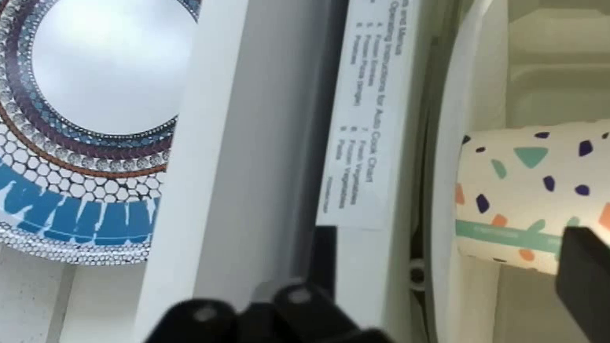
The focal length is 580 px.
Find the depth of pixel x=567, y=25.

Approximately 44.5 centimeters

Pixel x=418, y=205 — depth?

Approximately 24.4 centimeters

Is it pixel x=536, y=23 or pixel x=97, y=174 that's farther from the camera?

Pixel x=97, y=174

